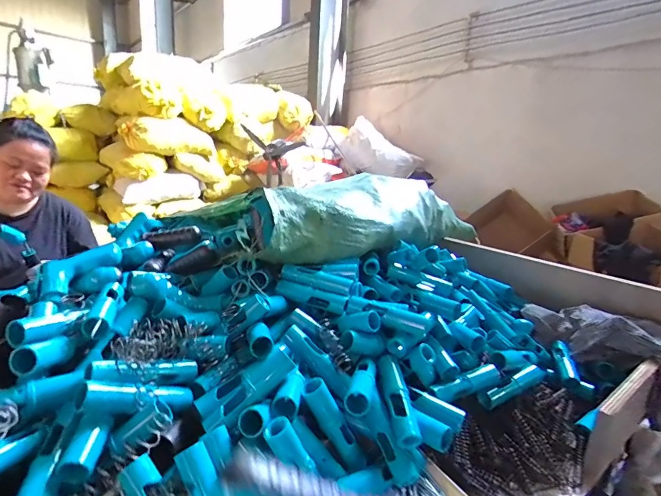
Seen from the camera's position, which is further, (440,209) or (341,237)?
(440,209)

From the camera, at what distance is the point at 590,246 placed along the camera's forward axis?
213.0 centimetres

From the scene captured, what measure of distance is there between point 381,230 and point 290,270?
193 mm

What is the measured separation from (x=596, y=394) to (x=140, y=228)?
3.004 feet

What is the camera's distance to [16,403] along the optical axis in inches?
14.93

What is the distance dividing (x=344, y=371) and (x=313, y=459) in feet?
0.398

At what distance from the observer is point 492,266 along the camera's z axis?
1.069 m

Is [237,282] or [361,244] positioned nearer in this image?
[237,282]

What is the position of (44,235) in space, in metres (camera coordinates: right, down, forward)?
(-0.955, -0.042, 1.267)

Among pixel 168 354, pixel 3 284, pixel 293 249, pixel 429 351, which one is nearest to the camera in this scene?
pixel 168 354

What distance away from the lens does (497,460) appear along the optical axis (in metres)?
0.522

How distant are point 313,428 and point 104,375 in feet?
0.802

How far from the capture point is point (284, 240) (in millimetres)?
603

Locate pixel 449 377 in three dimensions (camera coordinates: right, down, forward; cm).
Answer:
(17.7, 19.1, 56.1)

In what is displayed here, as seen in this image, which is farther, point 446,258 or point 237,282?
point 446,258

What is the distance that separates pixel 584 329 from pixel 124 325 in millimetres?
808

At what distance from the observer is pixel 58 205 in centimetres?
130.3

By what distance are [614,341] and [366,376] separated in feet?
1.727

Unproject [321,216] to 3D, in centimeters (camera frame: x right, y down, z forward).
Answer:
(-1.6, -5.4, 65.4)

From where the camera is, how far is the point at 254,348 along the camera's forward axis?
1.639 ft

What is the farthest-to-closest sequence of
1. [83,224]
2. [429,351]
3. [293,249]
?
1. [83,224]
2. [293,249]
3. [429,351]

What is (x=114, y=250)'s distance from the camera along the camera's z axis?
2.054 feet

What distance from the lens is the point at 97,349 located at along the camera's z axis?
0.466 m
